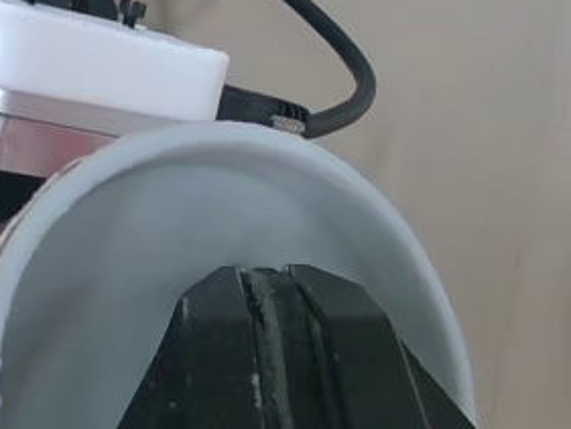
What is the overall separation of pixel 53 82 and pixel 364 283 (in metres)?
0.061

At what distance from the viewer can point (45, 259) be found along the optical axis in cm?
8.9

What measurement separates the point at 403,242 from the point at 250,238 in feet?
0.066

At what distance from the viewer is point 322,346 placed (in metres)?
0.074

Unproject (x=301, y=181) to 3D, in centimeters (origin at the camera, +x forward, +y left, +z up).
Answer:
(10.1, -0.2, 0.4)

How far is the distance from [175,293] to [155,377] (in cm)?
2.9

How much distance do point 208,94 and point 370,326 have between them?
0.263 ft

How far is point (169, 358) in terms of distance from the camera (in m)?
0.075

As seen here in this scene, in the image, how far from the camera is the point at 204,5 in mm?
288

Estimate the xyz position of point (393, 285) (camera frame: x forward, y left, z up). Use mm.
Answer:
(109, -14, -9)

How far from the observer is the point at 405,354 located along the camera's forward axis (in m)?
0.081

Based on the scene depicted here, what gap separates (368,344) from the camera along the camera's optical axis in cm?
7.3

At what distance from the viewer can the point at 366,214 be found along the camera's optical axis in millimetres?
106

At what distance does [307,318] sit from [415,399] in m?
0.017

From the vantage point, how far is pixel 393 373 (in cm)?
7.0

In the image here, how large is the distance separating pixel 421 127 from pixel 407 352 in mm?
269

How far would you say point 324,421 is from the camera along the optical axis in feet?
0.219

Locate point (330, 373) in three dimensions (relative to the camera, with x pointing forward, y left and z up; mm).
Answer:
(70, -4, -14)
